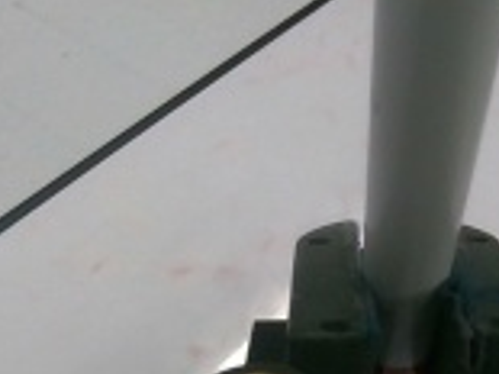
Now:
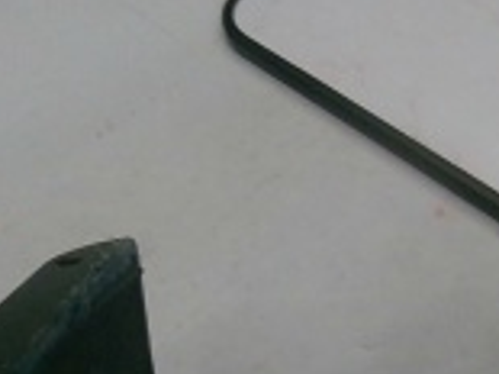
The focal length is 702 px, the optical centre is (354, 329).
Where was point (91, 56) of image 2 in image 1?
out of view
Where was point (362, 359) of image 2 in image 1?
out of view
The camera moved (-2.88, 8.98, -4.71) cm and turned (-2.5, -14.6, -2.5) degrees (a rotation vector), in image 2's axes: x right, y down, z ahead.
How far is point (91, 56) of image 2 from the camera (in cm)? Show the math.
Same point in image 1: out of view, so can't triangulate
Depth by eye ~ 19.8 cm
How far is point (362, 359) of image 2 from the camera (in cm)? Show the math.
Same point in image 1: out of view, so can't triangulate
Depth by eye ~ 14.1 cm
